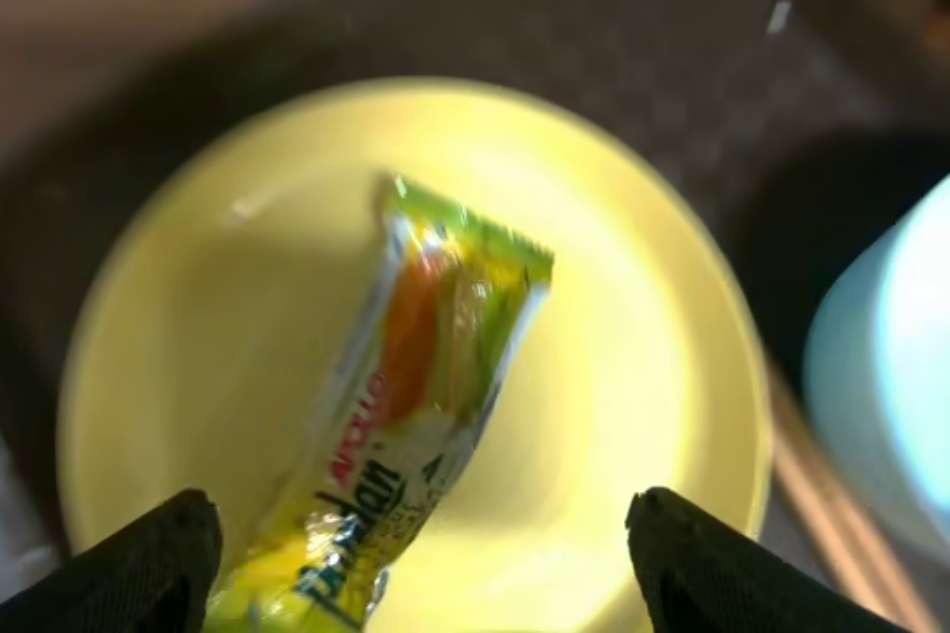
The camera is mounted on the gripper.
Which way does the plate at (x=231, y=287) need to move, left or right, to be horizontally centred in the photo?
right
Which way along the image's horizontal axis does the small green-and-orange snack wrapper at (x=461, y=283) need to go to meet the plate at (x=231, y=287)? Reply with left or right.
left
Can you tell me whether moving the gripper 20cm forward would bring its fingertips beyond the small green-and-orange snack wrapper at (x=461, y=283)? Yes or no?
yes
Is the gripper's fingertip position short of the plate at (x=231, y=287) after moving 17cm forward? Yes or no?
no
